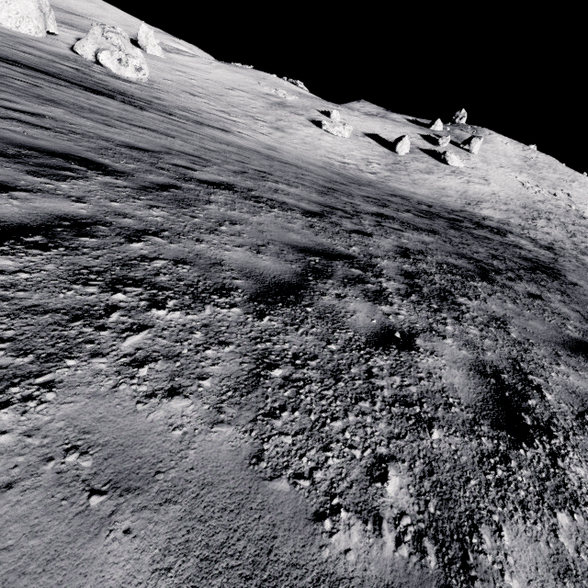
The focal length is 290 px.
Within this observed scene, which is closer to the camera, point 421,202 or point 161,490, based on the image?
point 161,490

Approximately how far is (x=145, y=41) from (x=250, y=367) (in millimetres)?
45989

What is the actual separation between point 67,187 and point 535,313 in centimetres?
733

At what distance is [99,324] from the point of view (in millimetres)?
1740

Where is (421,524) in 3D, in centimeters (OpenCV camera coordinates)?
(59, 106, 136)

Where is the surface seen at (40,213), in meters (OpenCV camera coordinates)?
(-2.25, -0.71, 2.61)

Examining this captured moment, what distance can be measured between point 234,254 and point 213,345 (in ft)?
5.06

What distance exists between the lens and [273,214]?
17.6ft

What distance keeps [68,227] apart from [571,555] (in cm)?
400

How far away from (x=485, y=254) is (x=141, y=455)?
1100 centimetres

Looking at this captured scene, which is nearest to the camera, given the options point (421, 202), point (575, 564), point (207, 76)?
point (575, 564)

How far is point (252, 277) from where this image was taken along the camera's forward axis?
9.54 feet

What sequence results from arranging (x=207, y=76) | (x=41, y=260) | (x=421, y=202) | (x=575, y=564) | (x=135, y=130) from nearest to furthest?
(x=575, y=564) < (x=41, y=260) < (x=135, y=130) < (x=421, y=202) < (x=207, y=76)

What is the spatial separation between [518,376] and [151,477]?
11.0 ft

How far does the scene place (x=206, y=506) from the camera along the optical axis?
1137mm

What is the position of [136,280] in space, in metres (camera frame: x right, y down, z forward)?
(-1.20, -0.10, 2.23)

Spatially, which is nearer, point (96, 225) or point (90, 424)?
point (90, 424)

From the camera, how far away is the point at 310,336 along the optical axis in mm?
2367

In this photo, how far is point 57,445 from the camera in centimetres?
115

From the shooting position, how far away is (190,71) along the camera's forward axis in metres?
34.1

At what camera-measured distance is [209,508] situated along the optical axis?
44.7 inches

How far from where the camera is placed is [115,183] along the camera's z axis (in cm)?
398
